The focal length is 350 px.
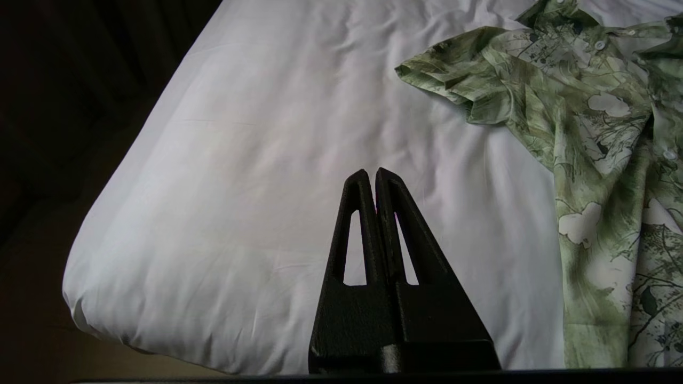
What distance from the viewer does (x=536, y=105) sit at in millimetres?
419

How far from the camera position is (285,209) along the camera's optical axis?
337 millimetres

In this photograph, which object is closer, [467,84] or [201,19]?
[467,84]

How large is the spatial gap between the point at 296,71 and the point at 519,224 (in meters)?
0.335

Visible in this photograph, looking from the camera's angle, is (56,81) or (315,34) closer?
(315,34)

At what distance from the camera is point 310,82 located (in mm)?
461

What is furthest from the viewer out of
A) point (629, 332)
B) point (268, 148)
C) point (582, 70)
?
point (582, 70)

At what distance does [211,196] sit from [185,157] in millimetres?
61

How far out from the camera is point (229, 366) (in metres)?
0.287

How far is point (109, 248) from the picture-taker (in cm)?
32.0

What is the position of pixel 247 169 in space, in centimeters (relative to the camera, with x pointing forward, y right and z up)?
(36.0, -9.7, 2.9)

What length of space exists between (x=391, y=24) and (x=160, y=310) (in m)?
0.528

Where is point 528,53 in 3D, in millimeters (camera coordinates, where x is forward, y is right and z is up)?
(512, 278, 216)

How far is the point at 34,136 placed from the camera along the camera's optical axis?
103.1 centimetres

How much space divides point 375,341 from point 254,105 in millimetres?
394

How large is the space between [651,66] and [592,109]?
0.134 metres

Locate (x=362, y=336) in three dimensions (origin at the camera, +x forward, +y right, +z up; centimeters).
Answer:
(7.0, 0.4, -2.8)

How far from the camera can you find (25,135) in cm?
98.6

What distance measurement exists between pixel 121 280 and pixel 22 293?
1.047 m

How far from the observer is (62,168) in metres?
1.131

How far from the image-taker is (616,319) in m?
0.283

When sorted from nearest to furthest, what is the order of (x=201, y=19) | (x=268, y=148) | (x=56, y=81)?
(x=268, y=148), (x=56, y=81), (x=201, y=19)

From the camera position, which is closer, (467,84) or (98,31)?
(467,84)
